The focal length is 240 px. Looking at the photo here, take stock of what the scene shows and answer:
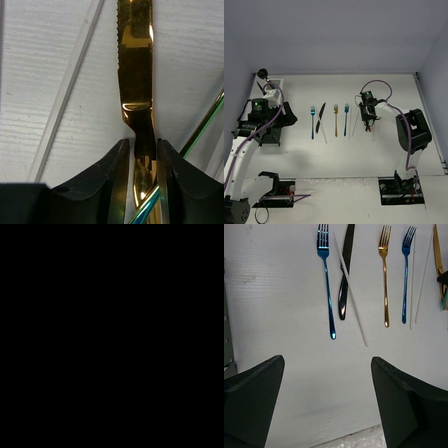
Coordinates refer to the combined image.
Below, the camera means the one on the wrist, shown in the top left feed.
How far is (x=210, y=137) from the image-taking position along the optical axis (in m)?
0.14

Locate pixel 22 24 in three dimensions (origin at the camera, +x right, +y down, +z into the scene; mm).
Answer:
(-45, -45, 130)

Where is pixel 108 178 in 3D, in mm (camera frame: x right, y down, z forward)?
(-1, 23, 86)

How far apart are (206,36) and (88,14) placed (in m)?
0.06

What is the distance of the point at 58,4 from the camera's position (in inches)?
4.90

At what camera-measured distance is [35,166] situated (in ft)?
0.53

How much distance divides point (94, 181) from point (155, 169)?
7.5 cm

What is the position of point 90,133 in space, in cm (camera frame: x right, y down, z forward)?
(-1.3, 1.3, 14.9)

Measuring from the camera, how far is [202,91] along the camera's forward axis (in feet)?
0.44

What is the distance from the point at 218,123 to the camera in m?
0.14

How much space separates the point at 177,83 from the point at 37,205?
4.47 inches

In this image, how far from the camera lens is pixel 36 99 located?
5.67 inches

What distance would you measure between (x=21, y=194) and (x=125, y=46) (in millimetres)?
104

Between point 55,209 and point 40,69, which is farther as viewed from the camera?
point 40,69

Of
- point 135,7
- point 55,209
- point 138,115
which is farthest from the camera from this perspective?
point 138,115

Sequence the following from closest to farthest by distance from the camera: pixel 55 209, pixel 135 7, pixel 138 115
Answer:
1. pixel 55 209
2. pixel 135 7
3. pixel 138 115

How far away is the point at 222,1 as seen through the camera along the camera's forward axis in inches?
4.57

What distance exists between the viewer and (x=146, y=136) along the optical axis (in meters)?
0.14

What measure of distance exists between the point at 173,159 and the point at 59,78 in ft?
0.25

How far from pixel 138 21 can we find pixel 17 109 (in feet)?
0.28

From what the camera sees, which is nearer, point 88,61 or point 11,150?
point 88,61

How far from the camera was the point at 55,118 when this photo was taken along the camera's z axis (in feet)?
0.48
